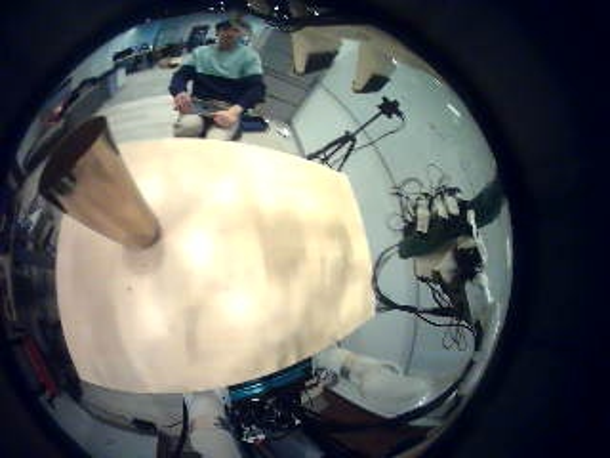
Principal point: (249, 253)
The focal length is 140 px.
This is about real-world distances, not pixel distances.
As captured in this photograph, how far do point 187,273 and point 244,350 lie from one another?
0.807ft

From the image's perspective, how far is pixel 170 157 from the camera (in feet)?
1.123

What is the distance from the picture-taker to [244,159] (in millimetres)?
430

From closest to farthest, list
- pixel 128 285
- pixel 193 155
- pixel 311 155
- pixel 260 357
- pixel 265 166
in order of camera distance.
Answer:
pixel 128 285
pixel 260 357
pixel 193 155
pixel 265 166
pixel 311 155

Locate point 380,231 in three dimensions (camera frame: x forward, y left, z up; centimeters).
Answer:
(84.0, -97.4, 17.0)

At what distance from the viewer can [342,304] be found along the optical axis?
473mm

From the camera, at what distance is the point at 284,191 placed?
1.516 feet

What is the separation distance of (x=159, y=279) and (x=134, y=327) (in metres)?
0.136

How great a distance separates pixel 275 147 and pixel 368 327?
82.66 inches

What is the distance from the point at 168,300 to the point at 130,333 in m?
0.135

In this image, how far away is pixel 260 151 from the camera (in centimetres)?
45.9

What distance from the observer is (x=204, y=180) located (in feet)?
1.213

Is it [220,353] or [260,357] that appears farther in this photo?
[260,357]

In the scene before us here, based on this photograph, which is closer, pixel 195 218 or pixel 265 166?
pixel 195 218

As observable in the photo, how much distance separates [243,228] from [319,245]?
279 millimetres

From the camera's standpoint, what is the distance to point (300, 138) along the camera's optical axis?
1492 mm

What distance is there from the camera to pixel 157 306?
281 mm

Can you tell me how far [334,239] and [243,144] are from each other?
1.645 ft

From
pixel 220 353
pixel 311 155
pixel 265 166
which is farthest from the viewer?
pixel 311 155

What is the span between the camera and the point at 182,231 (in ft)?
1.077

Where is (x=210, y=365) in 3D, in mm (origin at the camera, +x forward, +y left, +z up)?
(295, 104, -282)

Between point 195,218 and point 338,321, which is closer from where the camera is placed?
point 195,218

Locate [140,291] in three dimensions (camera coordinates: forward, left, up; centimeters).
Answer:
(27.2, 26.0, -8.6)
